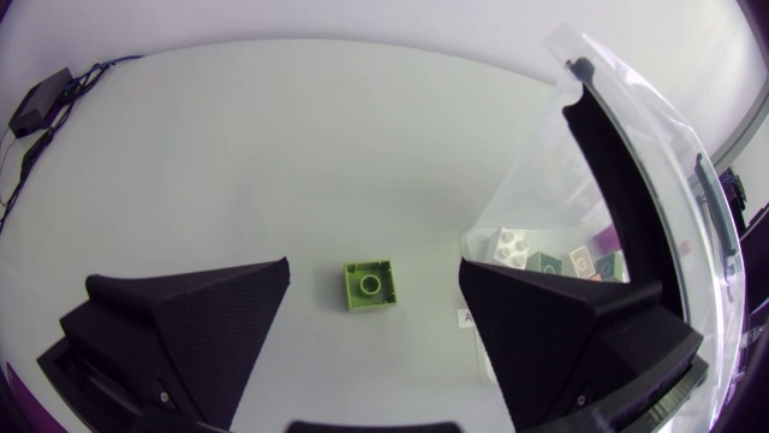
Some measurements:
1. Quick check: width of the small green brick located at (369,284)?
Around 1.2 inches
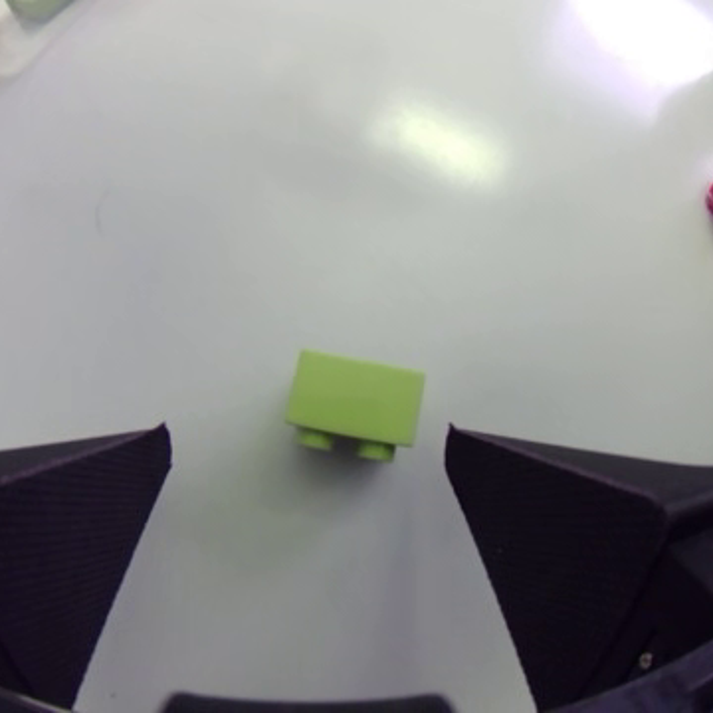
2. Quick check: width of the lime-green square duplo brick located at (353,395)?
Around 0.7 inches
